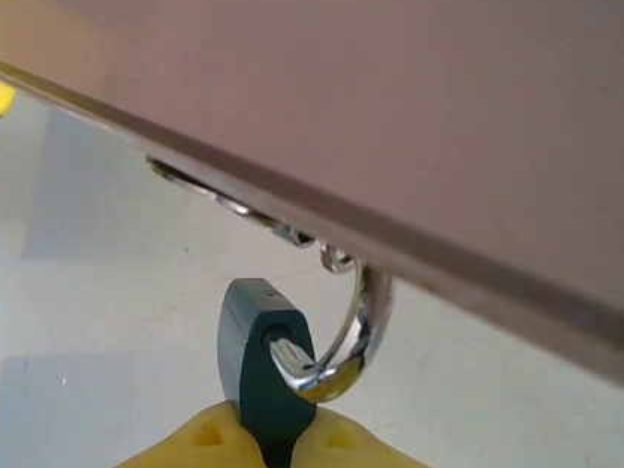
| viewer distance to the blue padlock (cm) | 8 |
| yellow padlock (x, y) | Can't see any yellow padlock. |
